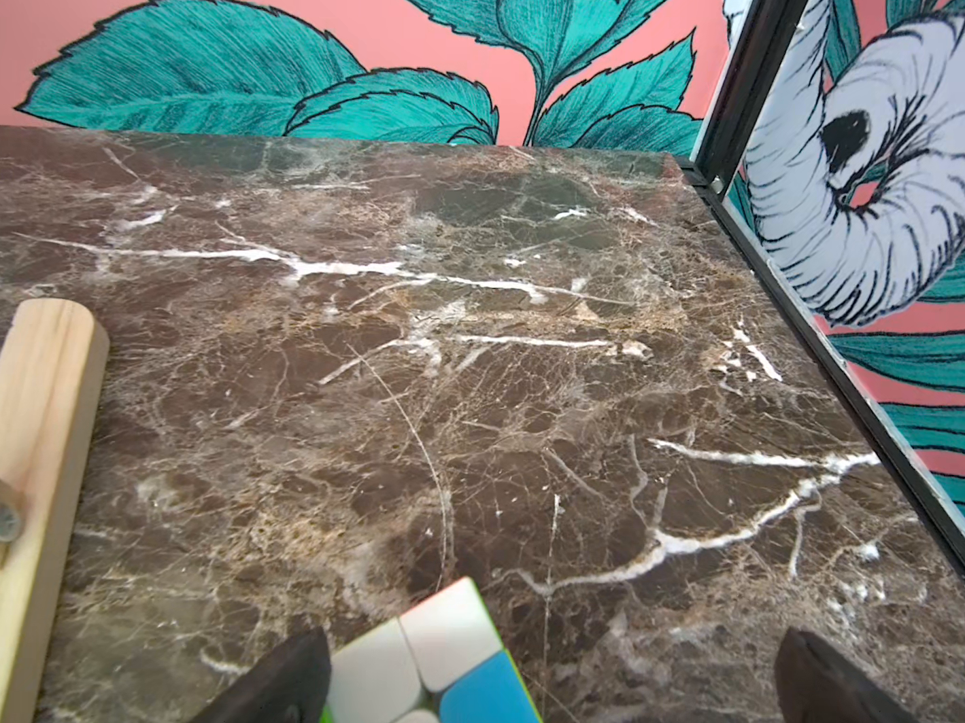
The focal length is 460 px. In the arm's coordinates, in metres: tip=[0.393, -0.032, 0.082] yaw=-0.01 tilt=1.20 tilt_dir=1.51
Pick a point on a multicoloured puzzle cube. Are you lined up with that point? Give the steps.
Multicoloured puzzle cube: pixel (446, 679)
Spot straight below the gripper: (522, 716)
Error right in the picture ≈ -0.022 m
Error up in the picture ≈ -0.003 m
Picture right, in the arm's axes = (cos(yaw), sin(yaw)) = (cos(-0.01), sin(-0.01)) = (1.000, -0.010)
Picture up, in the arm's axes = (-sin(yaw), cos(yaw)) = (0.010, 1.000)
Move = error right × picture right + error up × picture up = -0.022 × (1.000, -0.010) + (-0.003) × (0.010, 1.000) = (-0.022, -0.003) m
Target = tip + move = (0.393, -0.032) + (-0.022, -0.003) = (0.371, -0.035) m
Length of the move = √((-0.022)² + (-0.003)²) = 0.022 m
Lined up (within 0.02 m)? 0.022 ≥ 0.02, so no
